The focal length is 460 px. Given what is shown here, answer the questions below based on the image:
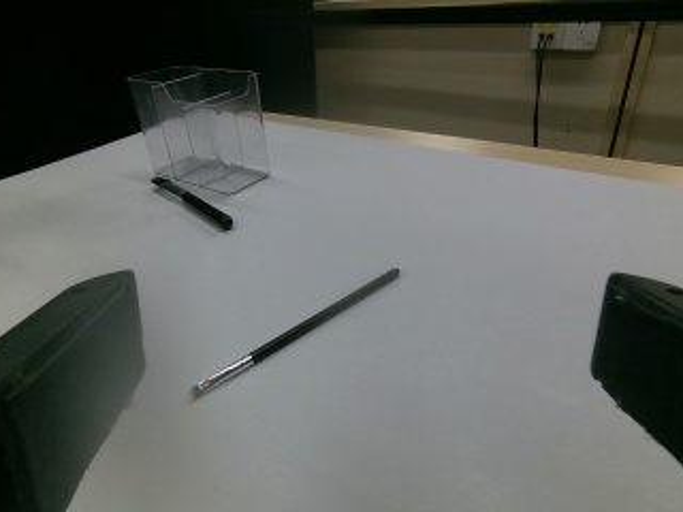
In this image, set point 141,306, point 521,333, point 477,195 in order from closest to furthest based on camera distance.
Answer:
point 521,333, point 141,306, point 477,195

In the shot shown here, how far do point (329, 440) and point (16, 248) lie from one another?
32.7 cm

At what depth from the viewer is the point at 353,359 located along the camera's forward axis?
243mm

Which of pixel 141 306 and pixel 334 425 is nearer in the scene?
pixel 334 425

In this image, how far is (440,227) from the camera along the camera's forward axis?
0.356 m

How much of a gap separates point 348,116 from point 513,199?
4.946 ft

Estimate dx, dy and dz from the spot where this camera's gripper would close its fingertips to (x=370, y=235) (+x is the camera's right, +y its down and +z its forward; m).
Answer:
(0.017, -0.024, 0.238)

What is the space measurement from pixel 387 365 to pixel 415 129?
1.557 m

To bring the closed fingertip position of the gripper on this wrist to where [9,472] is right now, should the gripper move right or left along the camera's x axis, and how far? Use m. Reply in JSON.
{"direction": "left", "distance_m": 0.045}

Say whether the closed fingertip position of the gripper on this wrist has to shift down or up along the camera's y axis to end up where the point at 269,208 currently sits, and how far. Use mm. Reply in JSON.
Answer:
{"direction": "up", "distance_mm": 50}

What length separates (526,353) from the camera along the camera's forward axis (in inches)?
9.42

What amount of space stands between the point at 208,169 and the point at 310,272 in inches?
7.04

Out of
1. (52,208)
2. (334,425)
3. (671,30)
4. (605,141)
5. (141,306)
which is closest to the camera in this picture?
(334,425)

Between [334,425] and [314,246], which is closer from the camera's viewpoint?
[334,425]

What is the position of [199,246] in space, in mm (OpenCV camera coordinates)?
(-111, -7, 357)

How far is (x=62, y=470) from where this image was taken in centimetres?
6.4

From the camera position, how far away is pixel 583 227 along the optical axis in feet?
1.118

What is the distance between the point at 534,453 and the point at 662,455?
0.159 feet

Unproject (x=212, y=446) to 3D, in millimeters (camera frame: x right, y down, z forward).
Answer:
(-58, 85, 203)

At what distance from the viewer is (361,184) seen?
17.09 inches

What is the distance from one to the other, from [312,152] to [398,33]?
123.9 cm

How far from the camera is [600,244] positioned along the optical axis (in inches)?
12.58

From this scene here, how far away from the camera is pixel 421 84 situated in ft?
5.237

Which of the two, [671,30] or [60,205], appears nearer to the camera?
[60,205]

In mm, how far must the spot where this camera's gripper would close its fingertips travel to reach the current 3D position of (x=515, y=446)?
128

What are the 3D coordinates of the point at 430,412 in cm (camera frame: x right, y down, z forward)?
(4.0, 7.1, 21.2)

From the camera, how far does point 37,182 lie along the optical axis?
0.501 meters
